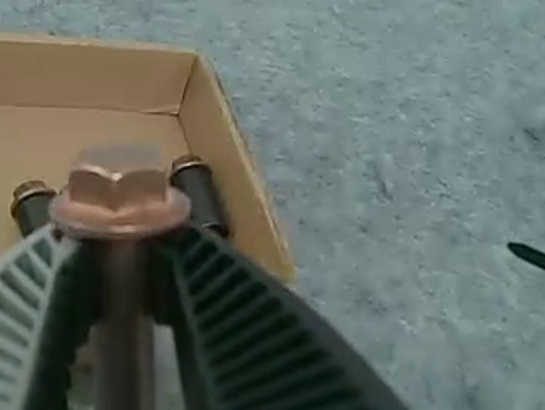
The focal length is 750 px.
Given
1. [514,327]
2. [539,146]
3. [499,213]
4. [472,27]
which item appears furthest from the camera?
[472,27]

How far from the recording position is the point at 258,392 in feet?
0.299

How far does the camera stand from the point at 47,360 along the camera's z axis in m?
0.093

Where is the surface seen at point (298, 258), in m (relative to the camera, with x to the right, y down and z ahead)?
(0.012, 0.024, 0.355)

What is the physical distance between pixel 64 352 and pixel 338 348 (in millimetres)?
35

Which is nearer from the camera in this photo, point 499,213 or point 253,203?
point 253,203

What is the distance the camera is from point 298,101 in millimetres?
446

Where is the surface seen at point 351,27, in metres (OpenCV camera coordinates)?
(0.056, -0.124, 0.530)

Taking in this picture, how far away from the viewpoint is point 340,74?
482mm

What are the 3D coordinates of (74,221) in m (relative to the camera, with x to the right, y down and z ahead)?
(-0.029, 0.003, 0.108)

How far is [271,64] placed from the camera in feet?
1.529

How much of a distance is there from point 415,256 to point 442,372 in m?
0.064

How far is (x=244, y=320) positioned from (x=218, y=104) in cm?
26.4

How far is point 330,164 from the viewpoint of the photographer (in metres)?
0.412

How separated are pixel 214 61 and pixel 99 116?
10.3cm

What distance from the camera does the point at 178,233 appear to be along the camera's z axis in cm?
11.2

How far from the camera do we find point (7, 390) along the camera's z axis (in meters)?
0.087

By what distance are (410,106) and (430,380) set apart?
0.657 feet

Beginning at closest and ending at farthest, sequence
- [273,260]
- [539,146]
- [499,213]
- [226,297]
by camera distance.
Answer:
[226,297] → [273,260] → [499,213] → [539,146]

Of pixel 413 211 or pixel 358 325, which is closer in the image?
pixel 358 325

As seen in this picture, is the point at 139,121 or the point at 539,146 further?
the point at 539,146

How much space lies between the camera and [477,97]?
51.0cm
